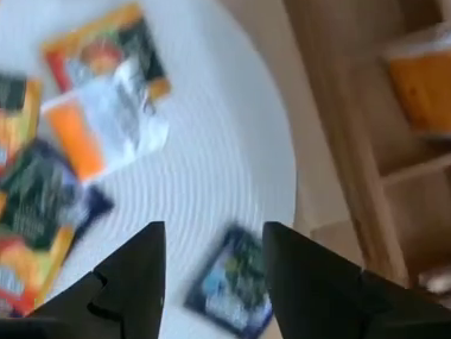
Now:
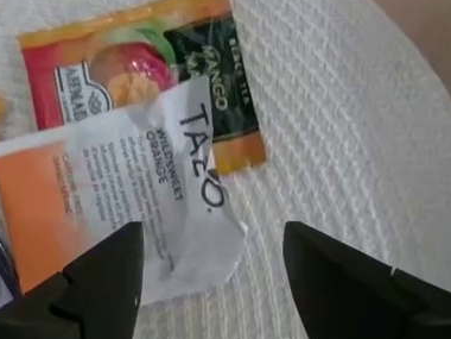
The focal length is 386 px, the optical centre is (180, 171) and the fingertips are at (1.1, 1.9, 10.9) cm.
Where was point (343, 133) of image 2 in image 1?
[208, 76]
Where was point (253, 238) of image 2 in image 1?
[171, 127]
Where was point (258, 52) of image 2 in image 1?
[160, 36]
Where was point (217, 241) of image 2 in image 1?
[155, 131]
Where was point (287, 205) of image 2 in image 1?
[186, 113]
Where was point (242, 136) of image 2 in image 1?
[158, 79]
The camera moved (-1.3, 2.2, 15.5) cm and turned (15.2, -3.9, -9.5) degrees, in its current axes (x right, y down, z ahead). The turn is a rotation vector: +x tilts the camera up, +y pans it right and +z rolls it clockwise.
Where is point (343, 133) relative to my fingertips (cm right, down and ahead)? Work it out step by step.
Same point in image 1: (208, 76)
Lens distortion: small
With the camera's turn undone = (208, 76) rotated by (-15.2, 3.9, 9.5) degrees = (240, 187)
Shift in x = 240 − 343 = -103 px
Pixels from centre = 240 − 180 = 60 px
Depth = (focal length × move right − pixels from centre × move ahead) / shift = (386 × (-1.3) − 60 × 15.5) / (-103) = (-501.8 − 930) / (-103) = -1431.8 / (-103) = 13.9 cm
Right of the camera = (x − centre x) × depth / focal length = (343 − 180) × 13.9 / 386 = 5.9 cm
Down from the camera = (y − centre y) × depth / focal length = (133 − 171) × 13.9 / 386 = -1.4 cm
From the fingertips = (right, down, depth) − fingertips = (5.9, -1.4, 13.9) − (1.1, 1.9, 10.9) = (4.8, -3.3, 3.0) cm
Between the fingers? no
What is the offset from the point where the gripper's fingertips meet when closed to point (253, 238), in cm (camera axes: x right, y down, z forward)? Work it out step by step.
Same point in image 1: (171, 127)
Lens distortion: small
With the camera's turn undone = (171, 127) rotated by (-15.2, 3.9, 9.5) degrees = (196, 231)
Shift in x = 196 − 253 = -57 px
Pixels from centre = 196 − 180 = 16 px
Depth = (focal length × move right − pixels from centre × move ahead) / shift = (386 × (-1.3) − 16 × 15.5) / (-57) = (-501.8 − 248) / (-57) = -749.8 / (-57) = 13.2 cm
Right of the camera = (x − centre x) × depth / focal length = (253 − 180) × 13.2 / 386 = 2.5 cm
Down from the camera = (y − centre y) × depth / focal length = (238 − 171) × 13.2 / 386 = 2.3 cm
From the fingertips = (right, down, depth) − fingertips = (2.5, 2.3, 13.2) − (1.1, 1.9, 10.9) = (1.4, 0.4, 2.3) cm
Between the fingers? no
